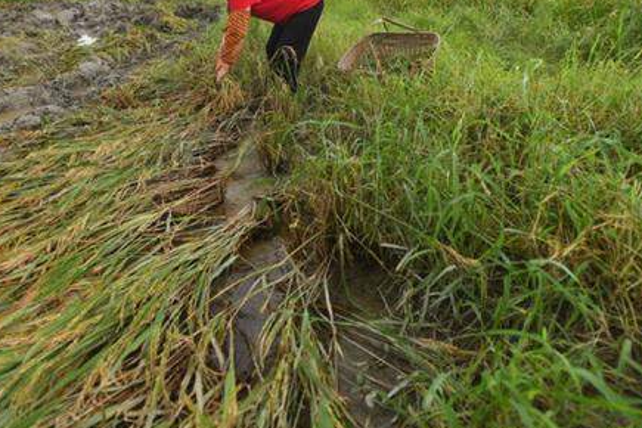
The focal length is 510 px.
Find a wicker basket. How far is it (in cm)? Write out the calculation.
Location: (391, 49)
Edge pixels: (340, 58), (440, 42)
Span in the image = √((440 − 340)² + (58 − 42)²) = 101 px
True span ≈ 63.1 cm
Depth = focal length × true span / span in the image = 510 × 63.1 / 101 = 318.6 cm
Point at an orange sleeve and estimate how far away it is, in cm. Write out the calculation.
Location: (233, 36)
Edge pixels: (226, 64), (242, 9)
Span in the image = √((242 − 226)² + (64 − 9)²) = 57 px
True span ≈ 32.1 cm
Depth = focal length × true span / span in the image = 510 × 32.1 / 57 = 287.2 cm
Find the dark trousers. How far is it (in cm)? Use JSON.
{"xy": [292, 40], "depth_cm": 324.4}
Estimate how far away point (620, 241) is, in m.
1.503
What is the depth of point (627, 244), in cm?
148.9
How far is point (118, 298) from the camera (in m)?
1.696
